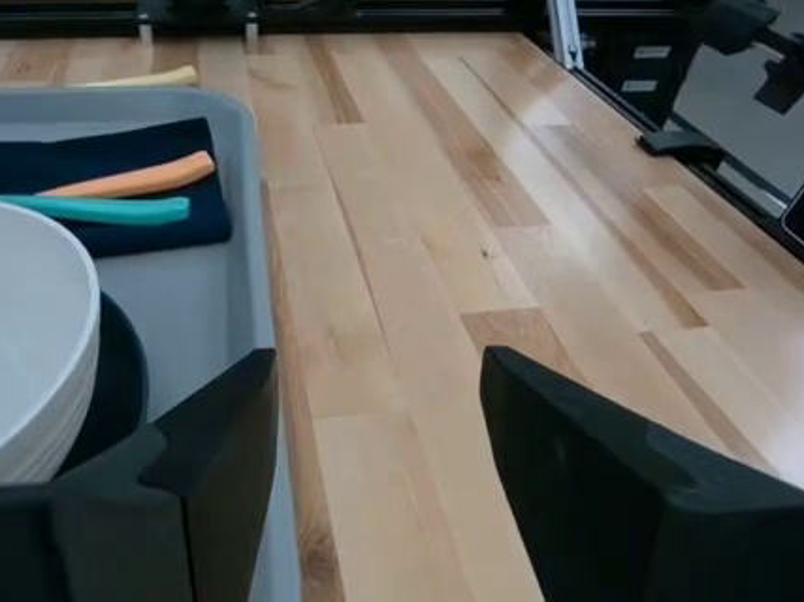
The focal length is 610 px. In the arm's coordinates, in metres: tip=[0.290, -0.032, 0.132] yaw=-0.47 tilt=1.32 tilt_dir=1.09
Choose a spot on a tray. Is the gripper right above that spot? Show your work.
Tray: pixel (191, 292)
Where the gripper would land: below the picture
Error right in the picture ≈ -0.080 m
Error up in the picture ≈ 0.182 m
Picture right, in the arm's axes = (cos(yaw), sin(yaw)) = (cos(-0.47), sin(-0.47)) = (0.892, -0.453)
Picture up, in the arm's axes = (-sin(yaw), cos(yaw)) = (0.453, 0.892)
Move = error right × picture right + error up × picture up = -0.080 × (0.892, -0.453) + 0.182 × (0.453, 0.892) = (0.011, 0.199) m
Goal = tip + move = (0.290, -0.032) + (0.011, 0.199) = (0.301, 0.167) m
Length of the move = √(0.011² + 0.199²) = 0.199 m
Lined up (within 0.02 m)? 0.199 ≥ 0.02, so no
